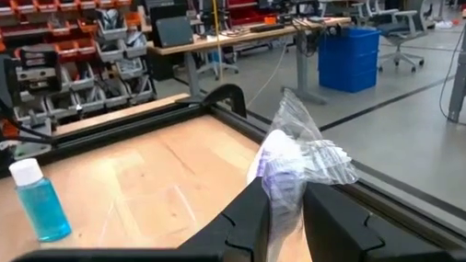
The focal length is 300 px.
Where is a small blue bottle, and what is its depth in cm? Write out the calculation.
Location: (38, 197)
Edges: (21, 160), (57, 239)
Span in pixels = sqrt((57 - 21)^2 + (239 - 160)^2) = 87 px
Physical span ≈ 9.2 cm
Depth = focal length * physical span / span in pixels = 300 * 9.2 / 87 = 31.7 cm
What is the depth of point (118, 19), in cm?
185.3
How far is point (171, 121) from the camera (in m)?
0.577
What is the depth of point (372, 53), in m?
3.050
